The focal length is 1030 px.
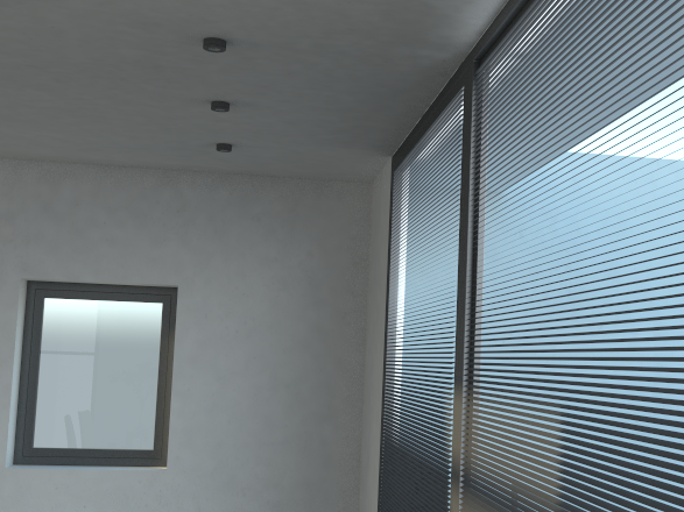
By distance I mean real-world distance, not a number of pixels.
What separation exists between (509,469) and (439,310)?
3.63 ft

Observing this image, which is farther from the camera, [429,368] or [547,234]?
[429,368]

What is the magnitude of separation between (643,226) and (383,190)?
3.93m

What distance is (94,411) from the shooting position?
6.45m

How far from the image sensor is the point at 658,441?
70.9 inches

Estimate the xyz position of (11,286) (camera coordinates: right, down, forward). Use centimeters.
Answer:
(-192, 18, 627)

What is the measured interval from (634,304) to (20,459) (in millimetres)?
5131

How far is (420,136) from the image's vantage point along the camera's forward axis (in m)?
4.69

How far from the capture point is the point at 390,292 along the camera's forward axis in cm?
546

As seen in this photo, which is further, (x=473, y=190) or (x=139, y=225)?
(x=139, y=225)

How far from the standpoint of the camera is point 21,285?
20.7 ft

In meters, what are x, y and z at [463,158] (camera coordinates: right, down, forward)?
(0.43, -0.35, 3.68)

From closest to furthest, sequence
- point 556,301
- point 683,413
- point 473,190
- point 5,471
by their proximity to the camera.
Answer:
point 683,413, point 556,301, point 473,190, point 5,471

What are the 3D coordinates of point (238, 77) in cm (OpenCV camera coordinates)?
(-41, -72, 420)

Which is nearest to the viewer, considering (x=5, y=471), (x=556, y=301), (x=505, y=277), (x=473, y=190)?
(x=556, y=301)

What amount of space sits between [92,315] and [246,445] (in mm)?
1238

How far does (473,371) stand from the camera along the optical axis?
11.3 feet

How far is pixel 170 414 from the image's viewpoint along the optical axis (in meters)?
6.28

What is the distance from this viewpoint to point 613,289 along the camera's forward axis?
7.05 ft

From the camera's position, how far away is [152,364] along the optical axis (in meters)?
6.51

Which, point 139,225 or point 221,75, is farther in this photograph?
point 139,225

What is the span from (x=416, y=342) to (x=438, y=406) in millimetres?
709

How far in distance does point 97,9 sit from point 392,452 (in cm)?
258
